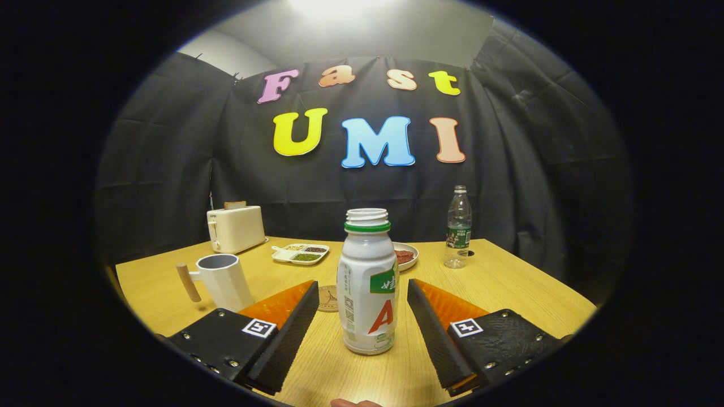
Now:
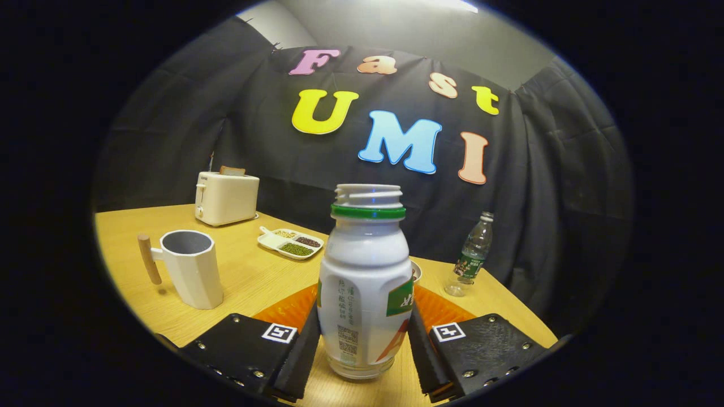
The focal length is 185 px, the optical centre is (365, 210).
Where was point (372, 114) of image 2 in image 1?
[344, 124]
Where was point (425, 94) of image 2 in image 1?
[386, 93]
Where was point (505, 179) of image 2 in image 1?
[483, 151]
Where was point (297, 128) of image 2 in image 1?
[280, 153]
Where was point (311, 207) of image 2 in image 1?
[312, 221]
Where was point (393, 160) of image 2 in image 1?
[374, 161]
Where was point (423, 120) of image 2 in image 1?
[391, 118]
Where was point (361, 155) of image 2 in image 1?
[344, 164]
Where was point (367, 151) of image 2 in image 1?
[348, 159]
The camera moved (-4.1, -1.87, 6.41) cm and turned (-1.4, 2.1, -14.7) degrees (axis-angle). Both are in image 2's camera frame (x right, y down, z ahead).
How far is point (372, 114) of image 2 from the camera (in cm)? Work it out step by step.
Match in image 1: (344, 124)
Lens distortion: too large to triangulate
Depth by eye ~ 72.1 cm
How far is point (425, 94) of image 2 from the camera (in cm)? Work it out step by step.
Match in image 1: (386, 93)
Lens distortion: too large to triangulate
Depth by eye ~ 69.6 cm
